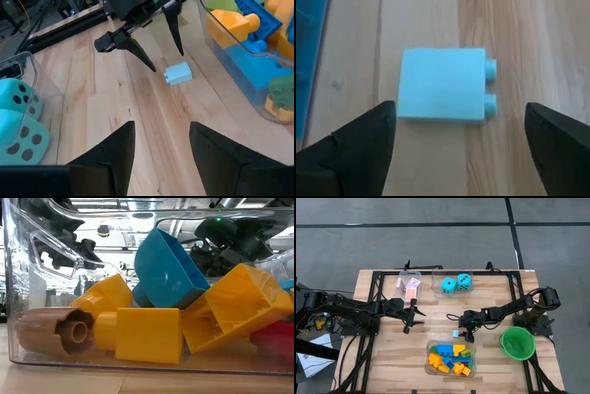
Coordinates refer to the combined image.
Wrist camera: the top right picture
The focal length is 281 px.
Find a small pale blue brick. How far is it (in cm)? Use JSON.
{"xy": [443, 96], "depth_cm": 12.4}
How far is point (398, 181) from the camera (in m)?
0.132
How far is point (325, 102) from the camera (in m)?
0.154
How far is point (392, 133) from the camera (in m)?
0.098
